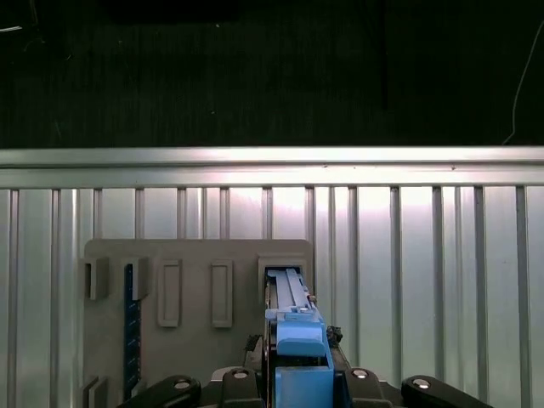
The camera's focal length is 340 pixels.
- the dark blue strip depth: 11 inches
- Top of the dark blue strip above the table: 1 inch
